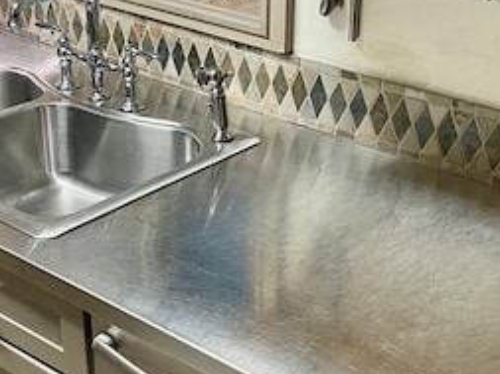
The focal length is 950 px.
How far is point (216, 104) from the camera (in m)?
1.784
